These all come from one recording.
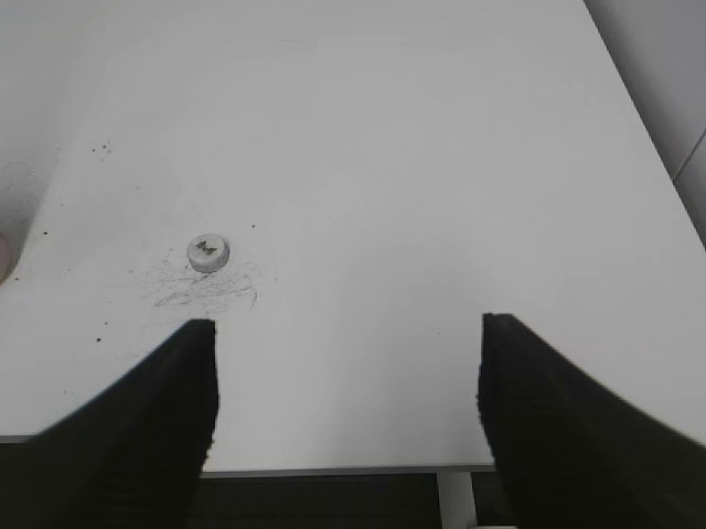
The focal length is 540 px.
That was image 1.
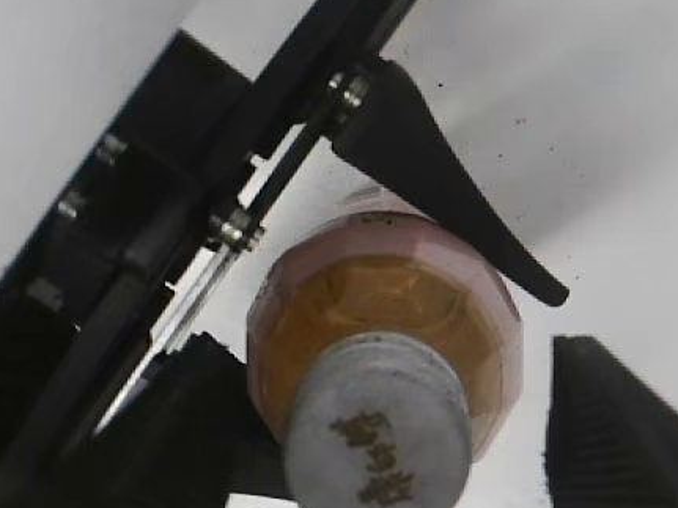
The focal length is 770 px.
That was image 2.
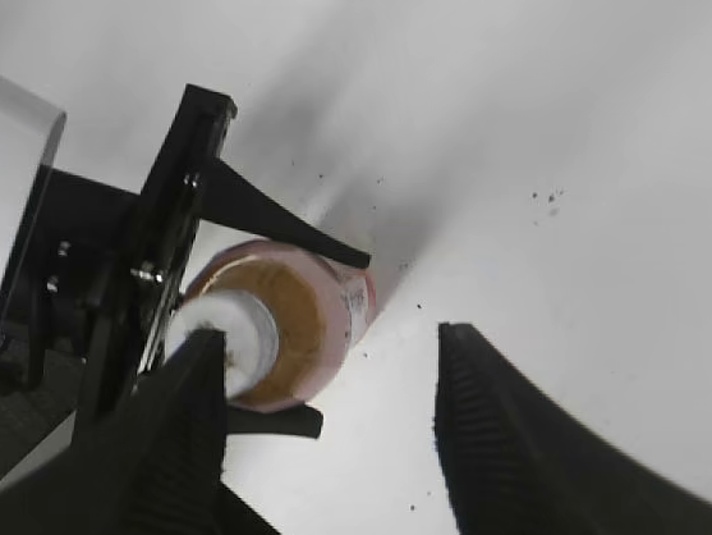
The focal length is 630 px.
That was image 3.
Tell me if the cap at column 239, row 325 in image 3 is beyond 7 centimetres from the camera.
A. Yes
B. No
A.

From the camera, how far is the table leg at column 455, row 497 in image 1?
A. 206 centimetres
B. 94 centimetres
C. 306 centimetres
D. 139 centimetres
B.

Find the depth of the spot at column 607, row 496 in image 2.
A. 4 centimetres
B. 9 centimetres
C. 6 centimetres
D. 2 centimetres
B.

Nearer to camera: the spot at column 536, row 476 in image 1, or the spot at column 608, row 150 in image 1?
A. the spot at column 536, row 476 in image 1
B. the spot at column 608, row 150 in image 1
A.

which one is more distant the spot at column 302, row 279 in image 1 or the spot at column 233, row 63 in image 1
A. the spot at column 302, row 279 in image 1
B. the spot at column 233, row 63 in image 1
B.

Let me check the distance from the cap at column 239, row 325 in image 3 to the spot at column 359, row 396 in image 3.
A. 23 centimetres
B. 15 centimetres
A.

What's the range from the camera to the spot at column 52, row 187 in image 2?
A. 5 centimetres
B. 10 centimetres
B.

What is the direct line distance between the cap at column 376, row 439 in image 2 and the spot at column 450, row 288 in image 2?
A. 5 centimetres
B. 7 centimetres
A.

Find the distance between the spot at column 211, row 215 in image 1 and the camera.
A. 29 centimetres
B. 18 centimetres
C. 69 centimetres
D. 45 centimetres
D.

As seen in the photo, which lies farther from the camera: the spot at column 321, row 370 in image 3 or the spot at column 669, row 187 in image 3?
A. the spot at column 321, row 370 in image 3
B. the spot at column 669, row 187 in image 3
B.

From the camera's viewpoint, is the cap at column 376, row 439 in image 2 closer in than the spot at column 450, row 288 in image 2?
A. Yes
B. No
A.

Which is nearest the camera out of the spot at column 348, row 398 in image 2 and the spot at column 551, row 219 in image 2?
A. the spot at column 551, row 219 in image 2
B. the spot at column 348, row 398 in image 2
B.

